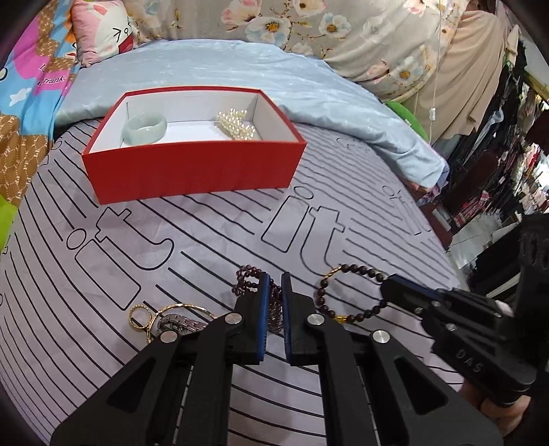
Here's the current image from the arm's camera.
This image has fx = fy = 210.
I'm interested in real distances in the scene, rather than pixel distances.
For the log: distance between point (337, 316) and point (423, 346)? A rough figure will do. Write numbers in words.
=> One hundred thirty-three millimetres
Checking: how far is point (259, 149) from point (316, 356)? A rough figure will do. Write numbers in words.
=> One hundred eighty millimetres
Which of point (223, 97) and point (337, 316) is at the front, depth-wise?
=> Point (337, 316)
